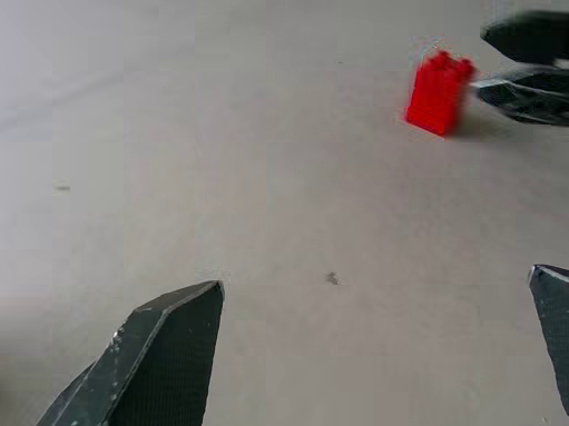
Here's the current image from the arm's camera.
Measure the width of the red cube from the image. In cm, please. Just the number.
3.4
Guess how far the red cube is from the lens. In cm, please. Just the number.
27.1
